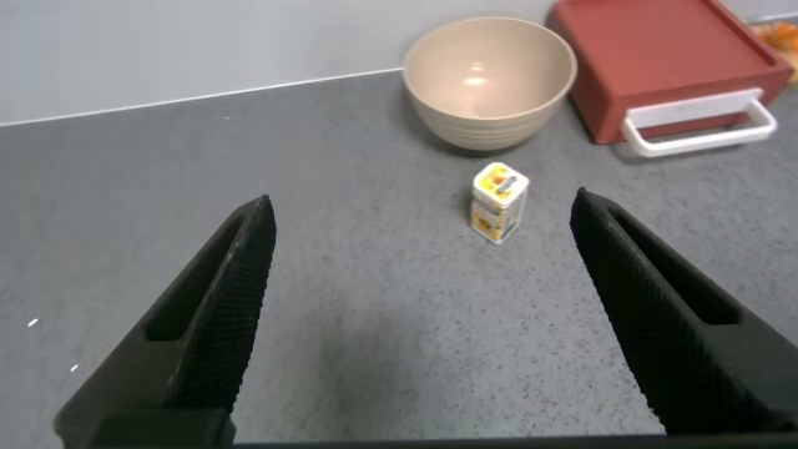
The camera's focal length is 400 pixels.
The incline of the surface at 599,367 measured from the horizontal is 0 degrees.
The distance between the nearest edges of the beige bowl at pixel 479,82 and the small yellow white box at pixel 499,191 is 5cm.
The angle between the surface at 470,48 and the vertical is 32 degrees.
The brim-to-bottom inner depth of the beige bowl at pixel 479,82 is 8cm.
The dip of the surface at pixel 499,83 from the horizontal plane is 38 degrees.
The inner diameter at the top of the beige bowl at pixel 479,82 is 19cm.
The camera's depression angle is 56 degrees.
